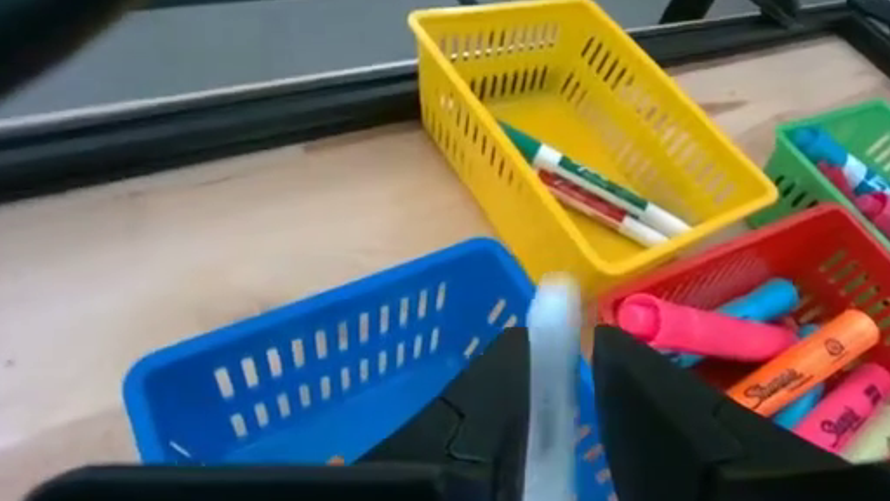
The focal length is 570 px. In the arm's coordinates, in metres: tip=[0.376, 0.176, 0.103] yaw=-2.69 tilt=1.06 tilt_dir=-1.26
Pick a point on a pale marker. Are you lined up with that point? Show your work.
Pale marker: at (553, 313)
Going straight down, the gripper lands at: (566, 354)
Offset right in the picture ≈ -0.006 m
Offset up in the picture ≈ 0.001 m
Picture right, in the arm's axes = (cos(yaw), sin(yaw)) = (cos(-2.69), sin(-2.69)) = (-0.900, -0.436)
Picture up, in the arm's axes = (-sin(yaw), cos(yaw)) = (0.436, -0.900)
Move = offset right * picture right + offset up * picture up = -0.006 * (-0.900, -0.436) + 0.001 * (0.436, -0.900) = (0.006, 0.002) m
Goal = tip + move = (0.376, 0.176) + (0.006, 0.002) = (0.382, 0.178) m
Distance to move = sqrt(0.006^2 + 0.002^2) = 0.006 m
Lined up (within 0.02 m)? 0.006 < 0.02, so yes
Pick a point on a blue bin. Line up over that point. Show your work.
Blue bin: at (331, 371)
Going straight down, the gripper lands at: (566, 354)
Offset right in the picture ≈ -0.051 m
Offset up in the picture ≈ 0.032 m (as if seen from straight overhead; perspective puts the point's pixel below the landing spot)
Picture right, in the arm's axes = (cos(yaw), sin(yaw)) = (cos(-2.69), sin(-2.69)) = (-0.900, -0.436)
Picture up, in the arm's axes = (-sin(yaw), cos(yaw)) = (0.436, -0.900)
Move = offset right * picture right + offset up * picture up = -0.051 * (-0.900, -0.436) + 0.032 * (0.436, -0.900) = (0.060, -0.007) m
Goal = tip + move = (0.376, 0.176) + (0.060, -0.007) = (0.436, 0.169) m
Distance to move = sqrt(0.060^2 + (-0.007)^2) = 0.060 m
Already lined up (within 0.02 m)? 0.060 >= 0.02, so no
